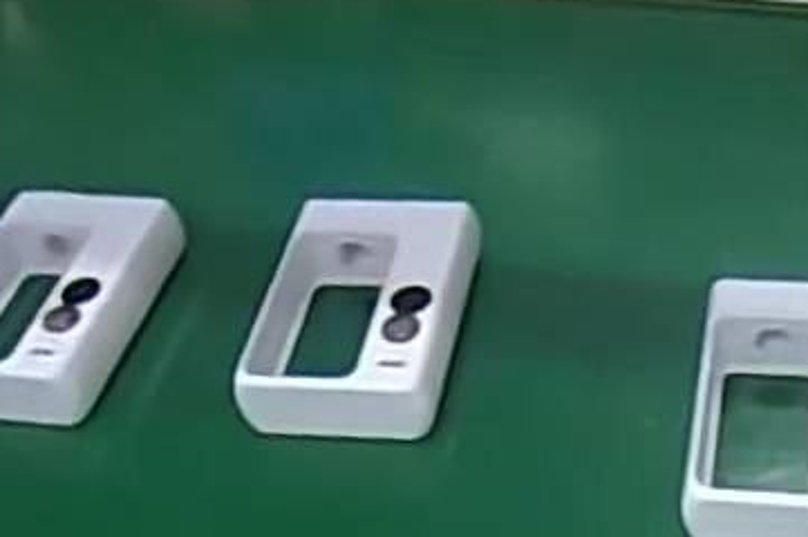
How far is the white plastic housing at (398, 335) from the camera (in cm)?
50.5
